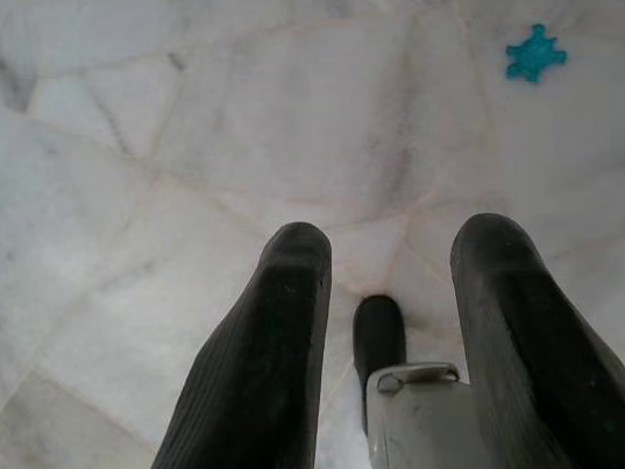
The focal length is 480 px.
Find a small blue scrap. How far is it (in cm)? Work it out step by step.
Position in the image: (534, 54)
Edges: (506, 75), (555, 38)
Apparent size = sqrt((555 - 506)^2 + (75 - 38)^2) = 61 px
Actual size: about 9.3 cm
Distance = focal length * actual size / apparent size = 480 * 9.3 / 61 = 73.2 cm
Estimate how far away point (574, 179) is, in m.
0.666
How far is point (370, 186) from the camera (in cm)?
66.2
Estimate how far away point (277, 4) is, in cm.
69.4
